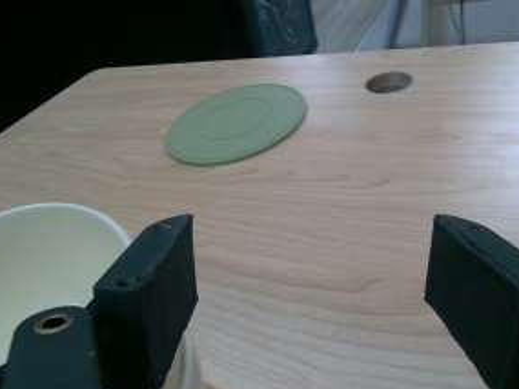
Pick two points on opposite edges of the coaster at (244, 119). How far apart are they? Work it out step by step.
Physical size ≈ 15.7 cm
Edges: (166, 147), (304, 101)
Size in the image = √((304 − 166)² + (147 − 101)²) = 145 px
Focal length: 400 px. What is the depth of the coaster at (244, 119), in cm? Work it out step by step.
Depth = focal length × physical size / size in the image = 400 × 15.7 / 145 = 43.3 cm
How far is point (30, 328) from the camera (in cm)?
6.4
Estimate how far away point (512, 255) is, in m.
0.077
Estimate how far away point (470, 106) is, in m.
0.354
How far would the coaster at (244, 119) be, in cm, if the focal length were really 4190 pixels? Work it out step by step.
Depth = focal length × physical size / size in the image = 4190 × 15.7 / 145 = 453.7 cm
